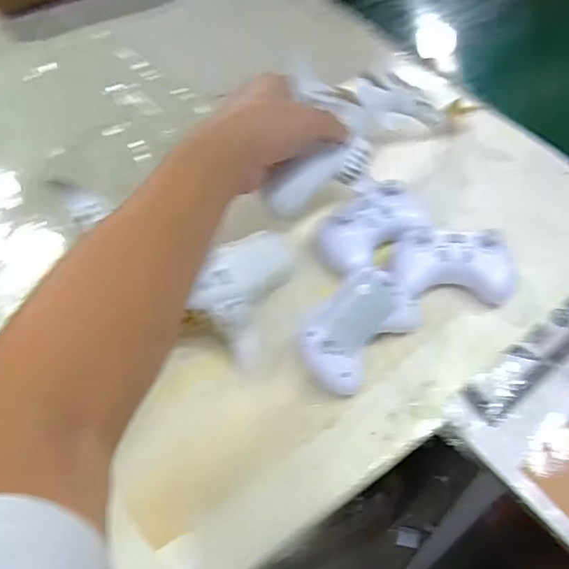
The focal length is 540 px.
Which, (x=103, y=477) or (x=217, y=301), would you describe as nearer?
(x=103, y=477)

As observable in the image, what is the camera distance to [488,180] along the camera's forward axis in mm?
587

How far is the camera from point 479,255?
1.574 feet

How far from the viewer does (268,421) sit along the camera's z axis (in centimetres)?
43.0

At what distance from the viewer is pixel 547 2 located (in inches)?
48.13

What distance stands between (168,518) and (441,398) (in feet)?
0.774

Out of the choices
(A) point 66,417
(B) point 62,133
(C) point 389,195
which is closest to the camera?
(A) point 66,417

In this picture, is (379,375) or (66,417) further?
(379,375)

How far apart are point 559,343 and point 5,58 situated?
0.733m

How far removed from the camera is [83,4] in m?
0.803

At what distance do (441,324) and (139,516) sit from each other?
0.300 meters

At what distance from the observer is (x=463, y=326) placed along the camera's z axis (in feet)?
1.565

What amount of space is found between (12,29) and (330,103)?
1.655ft

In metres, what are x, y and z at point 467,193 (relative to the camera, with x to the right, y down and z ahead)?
(0.198, -0.091, 0.583)

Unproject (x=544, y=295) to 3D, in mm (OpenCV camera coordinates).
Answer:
(243, 13, 484)

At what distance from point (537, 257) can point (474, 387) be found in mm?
161

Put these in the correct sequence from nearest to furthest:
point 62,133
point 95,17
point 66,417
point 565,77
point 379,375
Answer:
point 66,417
point 379,375
point 62,133
point 95,17
point 565,77

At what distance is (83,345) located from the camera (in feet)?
0.948

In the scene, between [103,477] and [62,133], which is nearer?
[103,477]

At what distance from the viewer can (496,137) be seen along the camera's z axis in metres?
0.619

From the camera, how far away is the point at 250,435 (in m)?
0.423

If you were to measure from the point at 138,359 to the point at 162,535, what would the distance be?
15.1 cm

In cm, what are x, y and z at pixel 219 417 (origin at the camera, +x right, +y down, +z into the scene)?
(-5.1, 11.1, 43.1)
